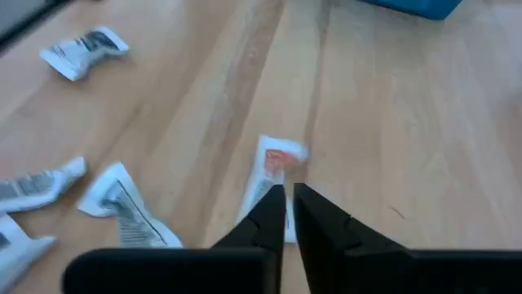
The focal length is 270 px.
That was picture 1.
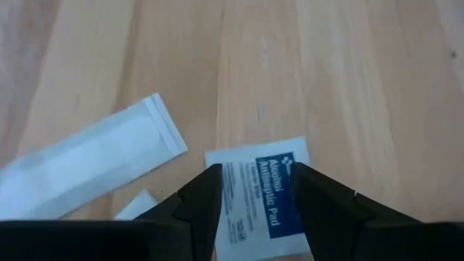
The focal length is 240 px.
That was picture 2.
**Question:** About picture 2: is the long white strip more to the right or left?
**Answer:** left

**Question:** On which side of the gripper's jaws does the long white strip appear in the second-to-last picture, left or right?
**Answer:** left

